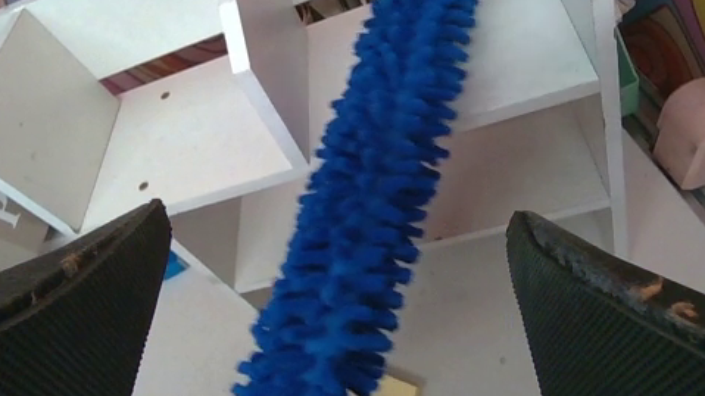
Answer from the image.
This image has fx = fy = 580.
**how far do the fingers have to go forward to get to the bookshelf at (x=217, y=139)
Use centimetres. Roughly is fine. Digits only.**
20

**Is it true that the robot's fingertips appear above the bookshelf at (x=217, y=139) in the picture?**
no

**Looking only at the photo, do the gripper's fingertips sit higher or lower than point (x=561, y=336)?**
higher

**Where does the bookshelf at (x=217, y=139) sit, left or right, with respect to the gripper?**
left

